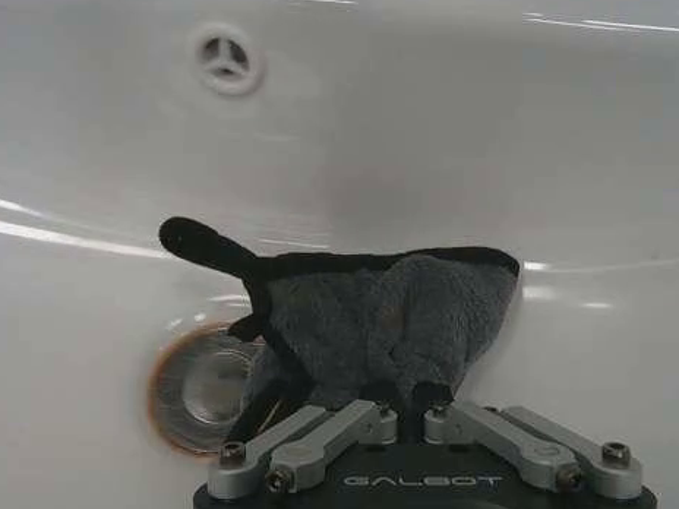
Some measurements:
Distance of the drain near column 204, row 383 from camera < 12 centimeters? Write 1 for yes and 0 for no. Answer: 0
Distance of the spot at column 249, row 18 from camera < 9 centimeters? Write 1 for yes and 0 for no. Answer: 0
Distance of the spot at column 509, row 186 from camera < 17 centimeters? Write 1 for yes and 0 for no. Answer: 0
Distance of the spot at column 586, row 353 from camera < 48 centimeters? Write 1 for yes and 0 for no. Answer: 1
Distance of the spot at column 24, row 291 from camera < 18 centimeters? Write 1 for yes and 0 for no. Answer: 0
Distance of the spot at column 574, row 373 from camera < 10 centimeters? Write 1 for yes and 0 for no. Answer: 0
